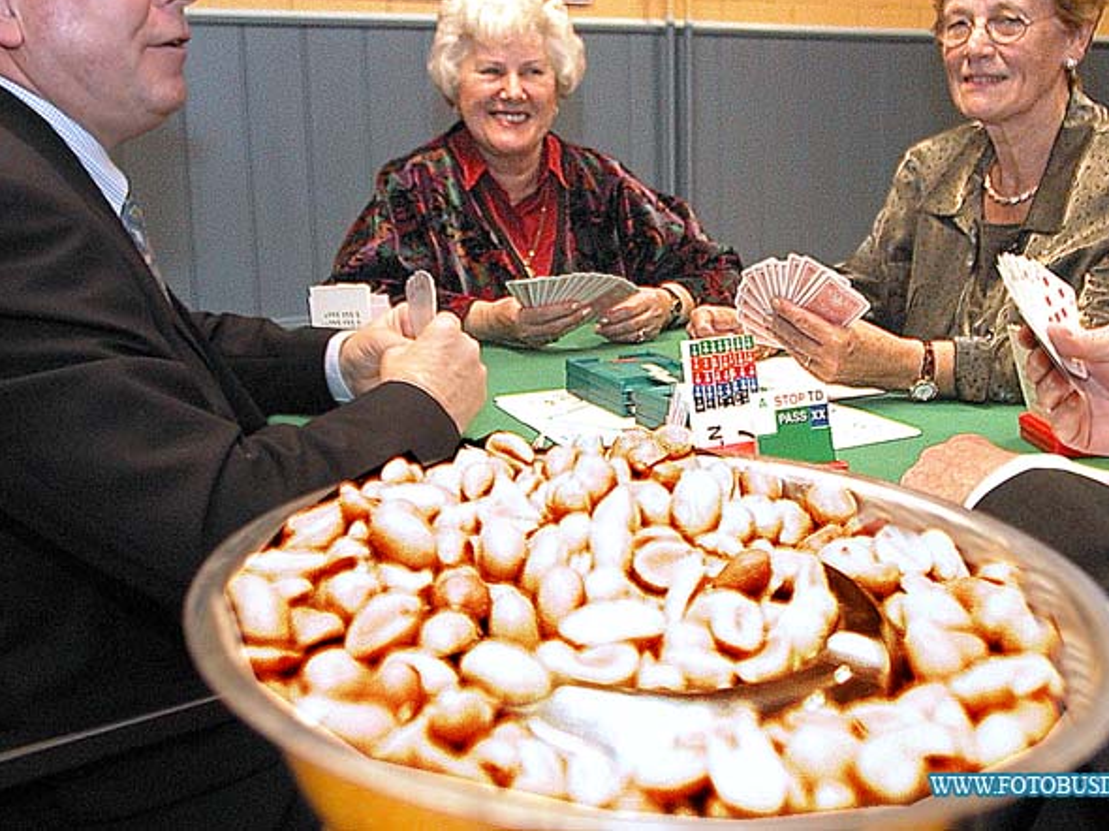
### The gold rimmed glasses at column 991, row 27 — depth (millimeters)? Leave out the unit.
1756

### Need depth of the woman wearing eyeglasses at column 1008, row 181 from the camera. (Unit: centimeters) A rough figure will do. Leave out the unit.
181

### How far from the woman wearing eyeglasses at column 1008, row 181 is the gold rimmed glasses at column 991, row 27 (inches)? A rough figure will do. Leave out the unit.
7

